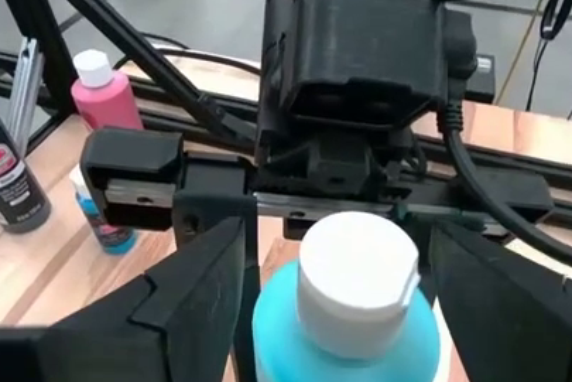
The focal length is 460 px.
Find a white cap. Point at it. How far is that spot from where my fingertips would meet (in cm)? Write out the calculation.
Where the fingertips would meet: at (341, 238), depth ≈ 10.9 cm
White cap: at (359, 278), depth ≈ 9.9 cm
Forward = object depth - fingertip depth = 9.9 - 10.9 = -1.0 cm
Right of the fingertips ≈ 0.3 cm
Down from the fingertips ≈ 0.7 cm
Distance = sqrt(forward^2 + right^2 + down^2) = sqrt((-1.0)^2 + 0.3^2 + 0.7^2) = 1.3 cm
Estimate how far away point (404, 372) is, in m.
0.110
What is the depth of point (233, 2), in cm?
259.5
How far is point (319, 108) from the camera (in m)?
0.156
